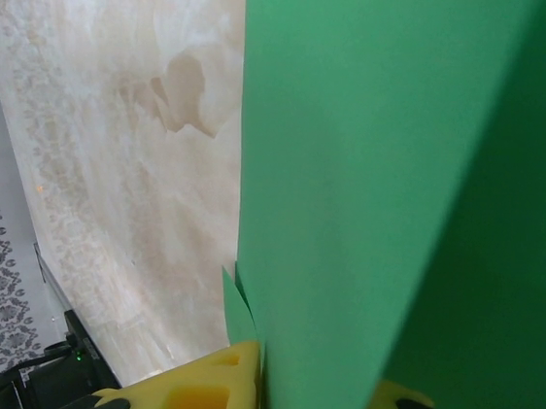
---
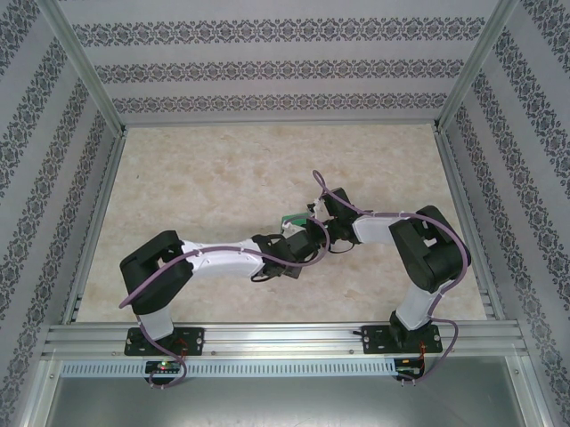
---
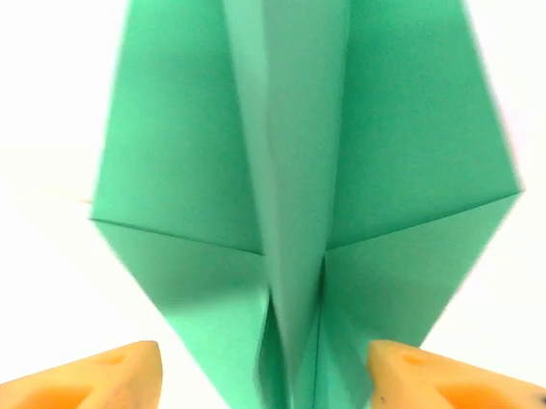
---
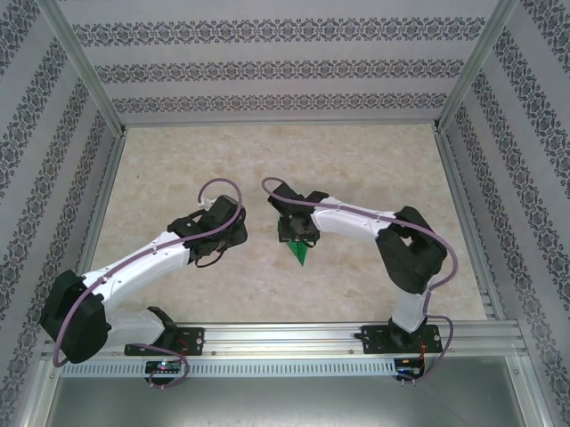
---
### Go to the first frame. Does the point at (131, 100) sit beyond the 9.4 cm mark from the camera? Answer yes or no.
Yes.

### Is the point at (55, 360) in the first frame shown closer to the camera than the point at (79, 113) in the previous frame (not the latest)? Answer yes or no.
No.

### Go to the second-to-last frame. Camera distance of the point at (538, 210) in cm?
12.0 cm.

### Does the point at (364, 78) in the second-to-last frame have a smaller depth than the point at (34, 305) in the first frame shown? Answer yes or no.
Yes.

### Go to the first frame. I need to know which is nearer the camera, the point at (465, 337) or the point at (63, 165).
The point at (465, 337).

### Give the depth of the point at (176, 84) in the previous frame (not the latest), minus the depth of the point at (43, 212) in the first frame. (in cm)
-33.7 cm.

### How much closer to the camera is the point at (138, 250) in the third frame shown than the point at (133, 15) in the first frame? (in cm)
2.8 cm.

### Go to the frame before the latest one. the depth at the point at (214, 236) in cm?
11.5 cm.

